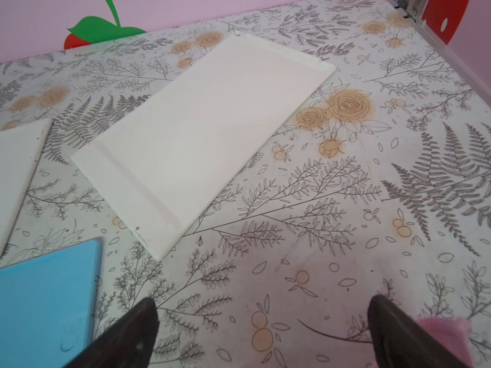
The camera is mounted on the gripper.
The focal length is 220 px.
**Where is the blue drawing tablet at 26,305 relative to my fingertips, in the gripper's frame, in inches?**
left 6.5 inches, down 1.8 inches, forward 1.4 inches

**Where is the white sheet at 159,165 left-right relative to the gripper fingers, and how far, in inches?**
left 3.7 inches

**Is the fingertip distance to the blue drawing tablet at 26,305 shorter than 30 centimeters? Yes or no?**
yes

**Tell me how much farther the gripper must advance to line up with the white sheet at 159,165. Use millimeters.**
120 millimeters

